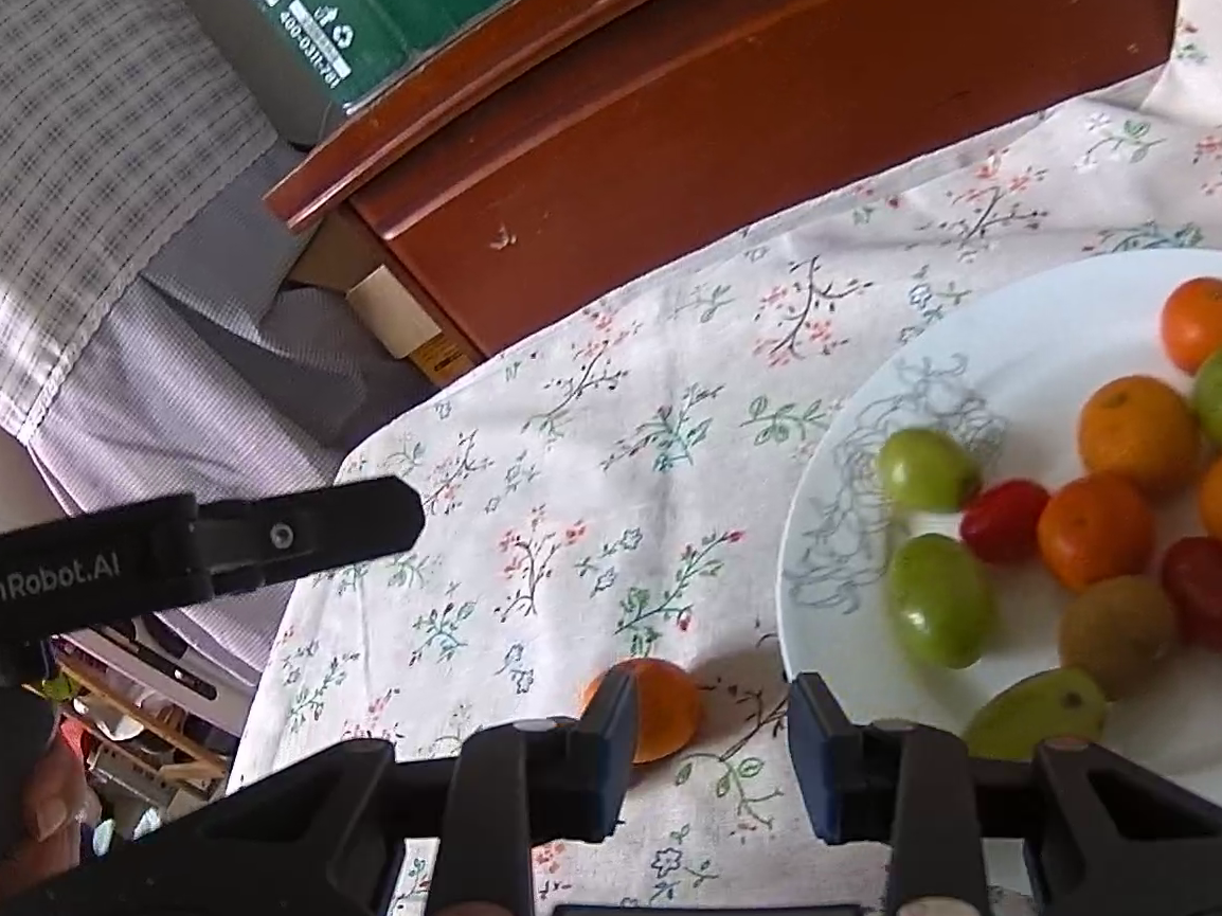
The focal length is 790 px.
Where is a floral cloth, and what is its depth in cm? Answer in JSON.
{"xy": [607, 479], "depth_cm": 32.0}
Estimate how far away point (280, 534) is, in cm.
14.6
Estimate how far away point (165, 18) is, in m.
0.479
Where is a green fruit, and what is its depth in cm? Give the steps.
Position in the image: (941, 604)
Edge pixels: (890, 612), (991, 591)
Size in pixels = sqrt((991 - 890)^2 + (612 - 591)^2) = 103 px
Physical size: about 2.5 cm
Distance = focal length * physical size / size in pixels = 790 * 2.5 / 103 = 19.2 cm
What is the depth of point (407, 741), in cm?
29.2
